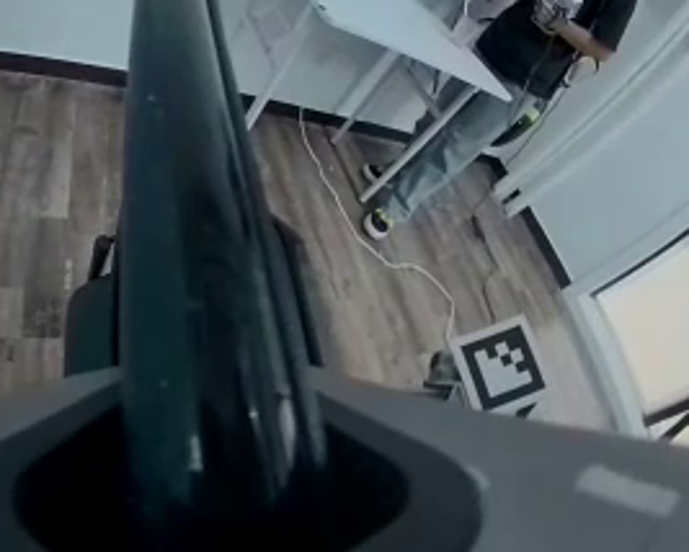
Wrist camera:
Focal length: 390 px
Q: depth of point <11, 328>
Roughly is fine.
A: 0.7m
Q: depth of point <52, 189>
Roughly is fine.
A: 0.8m
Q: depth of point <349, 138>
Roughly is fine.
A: 1.9m
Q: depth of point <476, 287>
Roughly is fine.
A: 1.9m
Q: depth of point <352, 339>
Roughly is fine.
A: 1.3m
